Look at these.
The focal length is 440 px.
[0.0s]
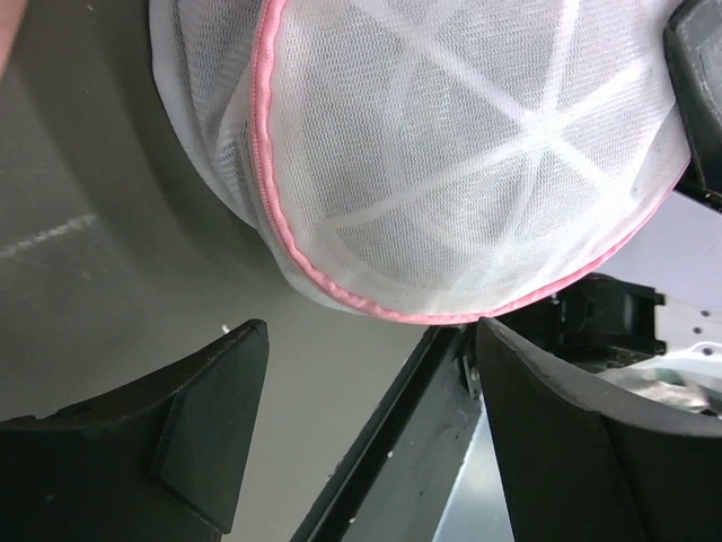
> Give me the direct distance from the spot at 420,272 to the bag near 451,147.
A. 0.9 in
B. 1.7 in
B.
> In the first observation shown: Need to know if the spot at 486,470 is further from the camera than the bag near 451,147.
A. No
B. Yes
B.
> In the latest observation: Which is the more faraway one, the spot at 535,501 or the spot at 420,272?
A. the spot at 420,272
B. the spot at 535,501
A.
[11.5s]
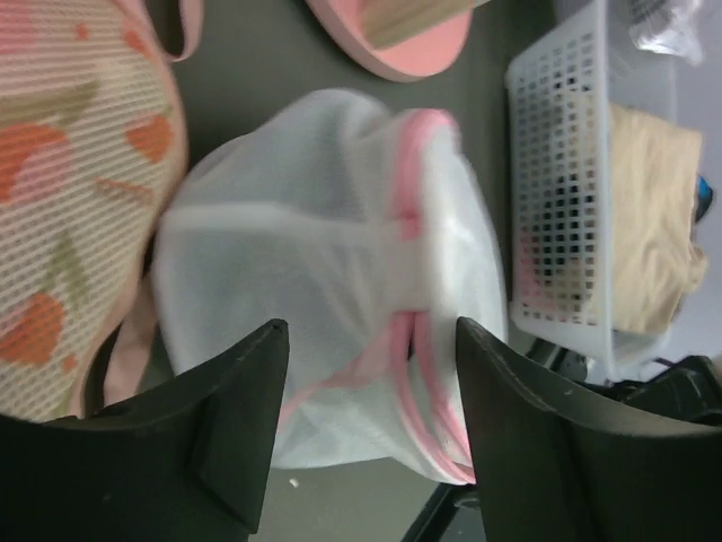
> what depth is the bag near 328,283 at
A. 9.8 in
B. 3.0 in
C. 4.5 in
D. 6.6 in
D.
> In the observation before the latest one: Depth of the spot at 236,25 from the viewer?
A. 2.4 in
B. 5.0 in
B.
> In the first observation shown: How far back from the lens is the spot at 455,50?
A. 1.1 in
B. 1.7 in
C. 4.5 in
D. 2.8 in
C.
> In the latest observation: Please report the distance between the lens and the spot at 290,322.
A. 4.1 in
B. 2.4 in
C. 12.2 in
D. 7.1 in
D.
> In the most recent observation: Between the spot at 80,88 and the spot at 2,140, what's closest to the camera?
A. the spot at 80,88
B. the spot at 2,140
B.
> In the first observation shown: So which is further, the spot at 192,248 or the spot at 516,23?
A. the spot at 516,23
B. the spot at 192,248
B.
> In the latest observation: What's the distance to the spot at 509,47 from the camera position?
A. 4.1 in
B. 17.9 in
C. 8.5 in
B.
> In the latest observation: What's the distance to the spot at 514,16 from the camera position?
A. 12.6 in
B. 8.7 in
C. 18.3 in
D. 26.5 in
C.
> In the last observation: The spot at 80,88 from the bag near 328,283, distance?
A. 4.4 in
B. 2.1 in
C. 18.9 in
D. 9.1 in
A.
